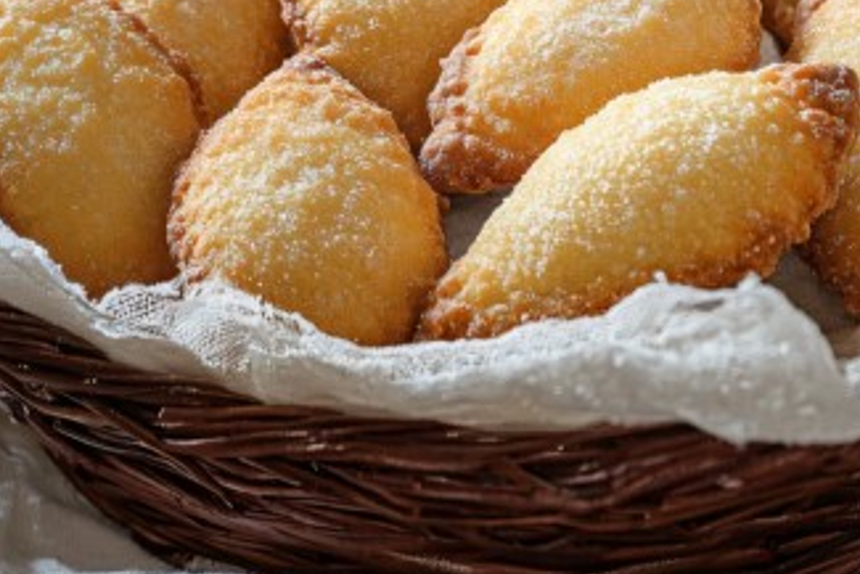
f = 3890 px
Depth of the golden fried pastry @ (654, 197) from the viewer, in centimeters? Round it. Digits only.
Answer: 85
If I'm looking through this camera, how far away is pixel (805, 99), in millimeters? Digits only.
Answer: 868
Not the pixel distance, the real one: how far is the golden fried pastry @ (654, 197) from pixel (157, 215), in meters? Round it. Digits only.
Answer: 0.13
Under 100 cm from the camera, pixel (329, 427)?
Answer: Yes
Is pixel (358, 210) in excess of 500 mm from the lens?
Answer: Yes
